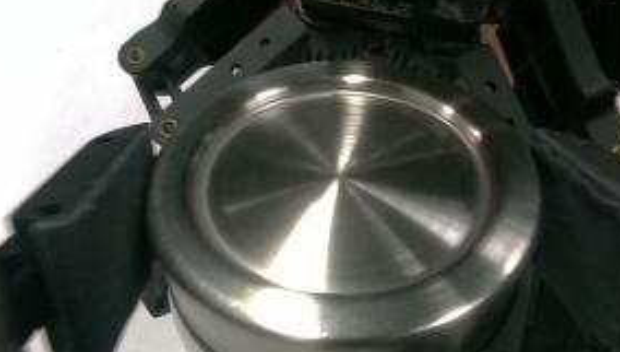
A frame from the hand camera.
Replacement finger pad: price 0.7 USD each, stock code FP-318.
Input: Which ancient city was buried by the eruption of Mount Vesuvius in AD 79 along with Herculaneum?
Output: Pompeii
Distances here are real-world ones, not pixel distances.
Input: What's the straight distance from pixel (328,270) over to pixel (380,143)? A rough figure will do.
Output: About 3 cm.
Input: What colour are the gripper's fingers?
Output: The gripper's fingers are black.
Input: Give the depth of the spot at (343,193) relative to the camera. A rough figure will do.
Output: About 8 cm.
Input: Are the camera and pixel (328,270) separated by more than 9.7 cm?
Output: No.
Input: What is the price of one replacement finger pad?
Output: One replacement finger pad costs 0.7 USD.
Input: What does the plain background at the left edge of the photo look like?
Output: A plain white surface
Input: How much distance lies between pixel (308,110) and the spot at (343,193), point to point? A rough figure will do.
Output: About 2 cm.
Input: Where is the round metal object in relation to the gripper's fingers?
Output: The round metal object is between the gripper's two fingers.
